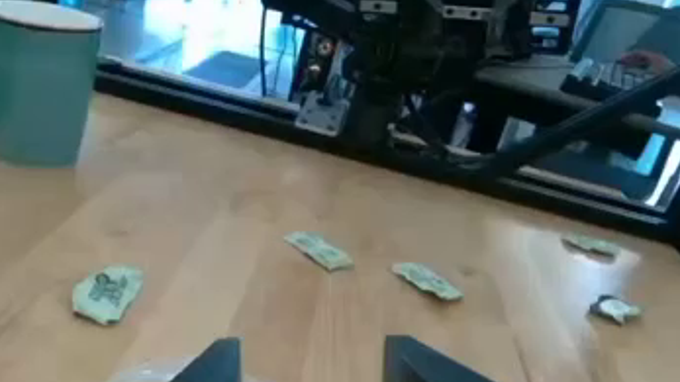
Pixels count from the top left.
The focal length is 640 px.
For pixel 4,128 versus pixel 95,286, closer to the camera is pixel 95,286.
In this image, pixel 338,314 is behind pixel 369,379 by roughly 5.5 cm.
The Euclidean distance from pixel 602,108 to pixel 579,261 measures 19.7 cm.
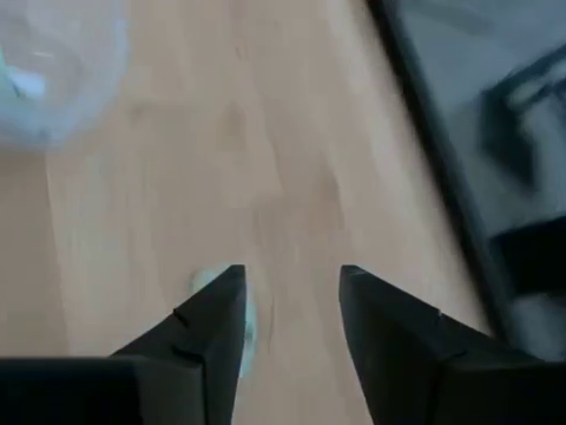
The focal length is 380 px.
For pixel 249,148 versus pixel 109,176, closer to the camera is pixel 109,176.
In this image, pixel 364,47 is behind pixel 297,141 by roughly 8.0 cm.
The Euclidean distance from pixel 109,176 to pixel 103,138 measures 2.2 cm.
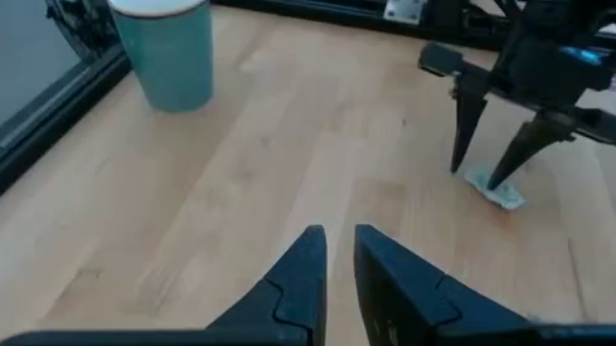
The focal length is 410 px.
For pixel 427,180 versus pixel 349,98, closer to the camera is pixel 427,180.
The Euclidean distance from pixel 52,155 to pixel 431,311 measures 41.7 cm.
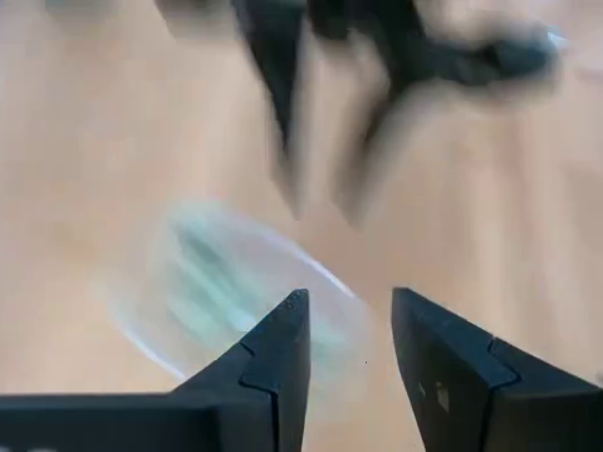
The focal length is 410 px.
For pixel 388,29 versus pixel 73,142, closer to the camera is pixel 388,29.
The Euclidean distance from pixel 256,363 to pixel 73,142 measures 34.9 cm.
